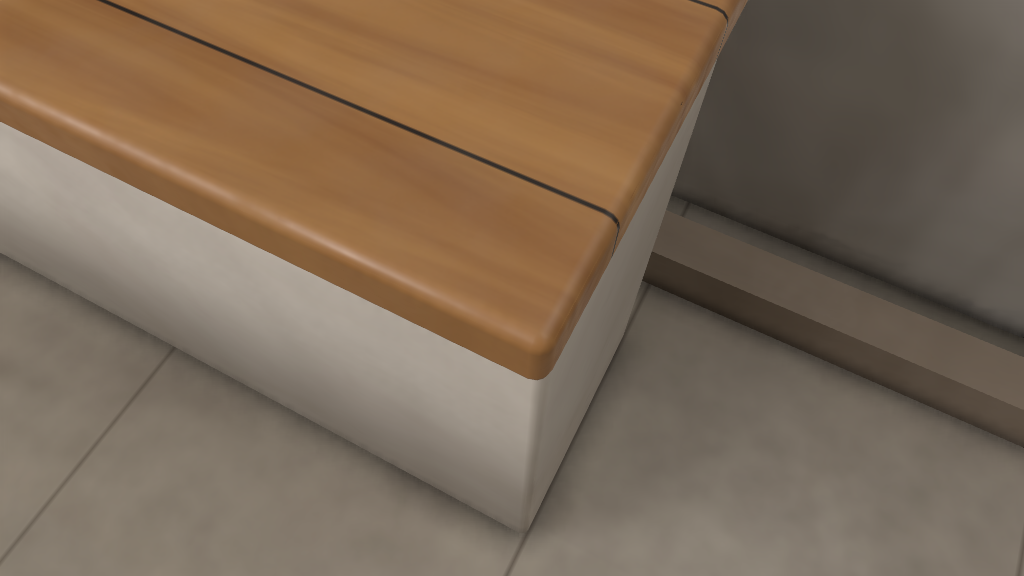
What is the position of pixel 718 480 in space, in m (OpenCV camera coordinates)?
(0.289, 0.269, 1.007)

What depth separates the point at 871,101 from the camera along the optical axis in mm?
911

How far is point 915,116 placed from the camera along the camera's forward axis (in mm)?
898

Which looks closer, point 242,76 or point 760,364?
point 242,76

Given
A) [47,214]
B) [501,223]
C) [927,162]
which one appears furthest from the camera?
[927,162]

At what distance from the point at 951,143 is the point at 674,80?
2.438 ft

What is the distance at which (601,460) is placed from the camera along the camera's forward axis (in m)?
1.019

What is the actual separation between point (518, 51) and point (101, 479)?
949 millimetres

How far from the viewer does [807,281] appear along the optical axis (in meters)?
1.058

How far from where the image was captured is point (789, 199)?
1.116 meters

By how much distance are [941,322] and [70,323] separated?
53.37 inches

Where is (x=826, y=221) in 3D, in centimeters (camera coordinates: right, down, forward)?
(48.7, -10.3, 111.6)

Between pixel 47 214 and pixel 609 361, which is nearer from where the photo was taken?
pixel 47 214

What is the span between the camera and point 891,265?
1126 millimetres

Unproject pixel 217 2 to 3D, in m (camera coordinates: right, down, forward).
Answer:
(-0.148, -0.144, 0.363)

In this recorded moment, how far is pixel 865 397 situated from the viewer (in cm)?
106.8

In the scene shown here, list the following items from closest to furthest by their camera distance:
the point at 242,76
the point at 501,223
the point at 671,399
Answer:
the point at 501,223
the point at 242,76
the point at 671,399

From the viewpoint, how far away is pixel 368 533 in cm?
96.9

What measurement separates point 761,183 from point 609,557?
23.69 inches

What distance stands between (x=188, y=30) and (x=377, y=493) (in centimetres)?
76.2

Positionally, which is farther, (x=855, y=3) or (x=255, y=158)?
(x=855, y=3)

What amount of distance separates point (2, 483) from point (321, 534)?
0.454 m

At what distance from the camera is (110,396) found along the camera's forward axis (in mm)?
1059
